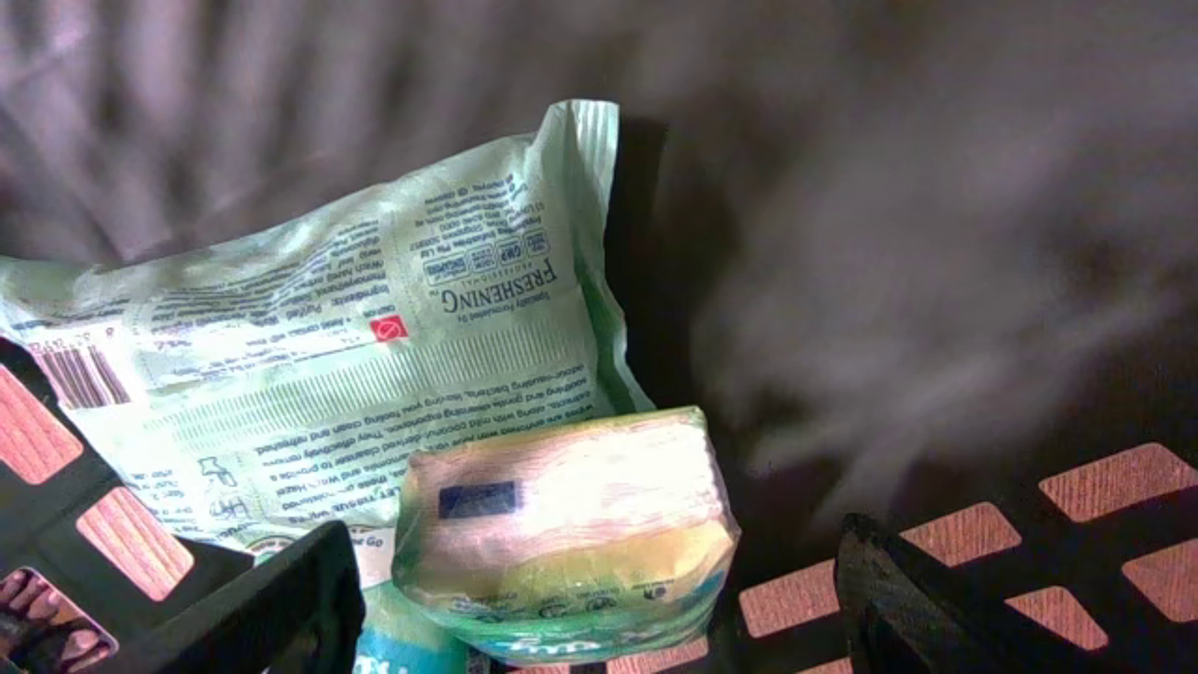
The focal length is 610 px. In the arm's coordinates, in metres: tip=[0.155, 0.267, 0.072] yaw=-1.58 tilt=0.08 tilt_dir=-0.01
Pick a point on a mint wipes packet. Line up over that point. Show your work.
Mint wipes packet: at (394, 328)
Going straight down, the gripper lands at: (594, 553)
Offset right in the picture ≈ -0.035 m
Offset up in the picture ≈ 0.030 m
Picture right, in the arm's axes = (cos(yaw), sin(yaw)) = (cos(-1.58), sin(-1.58)) = (-0.009, -1.000)
Picture up, in the arm's axes = (-sin(yaw), cos(yaw)) = (1.000, -0.009)
Move = offset right * picture right + offset up * picture up = -0.035 * (-0.009, -1.000) + 0.030 * (1.000, -0.009) = (0.030, 0.035) m
Target = tip + move = (0.155, 0.267) + (0.030, 0.035) = (0.185, 0.302) m
Length of the move = sqrt(0.030^2 + 0.035^2) = 0.046 m
Lined up already (within 0.02 m)? 0.046 >= 0.02, so no
